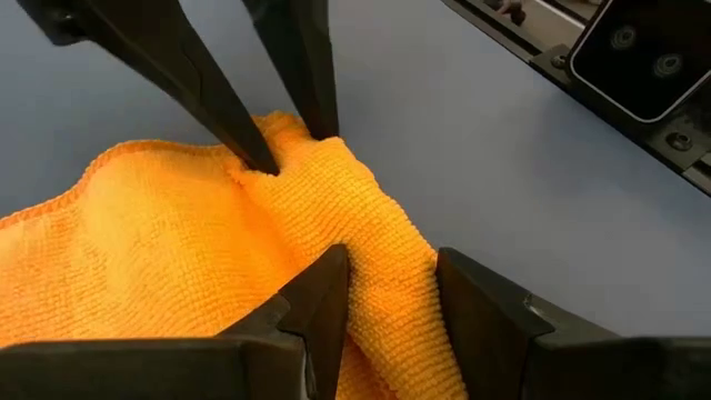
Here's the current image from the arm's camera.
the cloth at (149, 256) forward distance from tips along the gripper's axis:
0.011 metres
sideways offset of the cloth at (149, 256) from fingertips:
left by 0.081 metres
